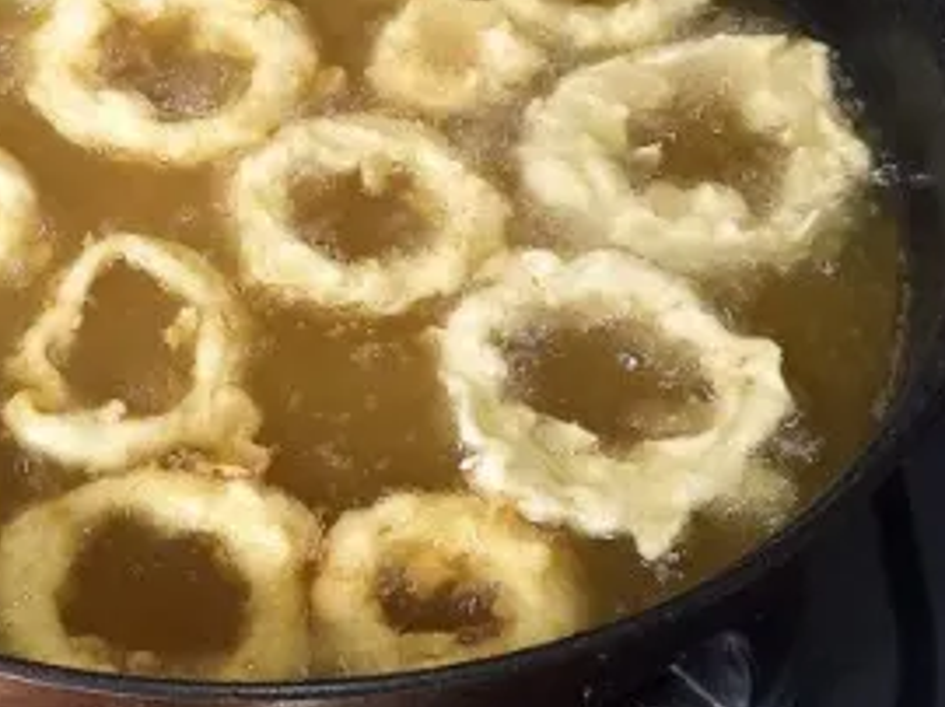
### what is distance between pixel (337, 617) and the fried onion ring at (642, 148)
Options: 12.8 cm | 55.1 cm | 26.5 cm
12.8 cm

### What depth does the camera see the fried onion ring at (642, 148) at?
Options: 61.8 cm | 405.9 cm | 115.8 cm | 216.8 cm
61.8 cm

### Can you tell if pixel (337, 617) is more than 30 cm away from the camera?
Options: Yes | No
Yes

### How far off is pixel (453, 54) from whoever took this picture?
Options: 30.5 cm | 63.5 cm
63.5 cm

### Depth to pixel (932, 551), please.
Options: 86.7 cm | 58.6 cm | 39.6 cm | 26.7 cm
58.6 cm

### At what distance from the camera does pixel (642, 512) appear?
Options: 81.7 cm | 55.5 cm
55.5 cm

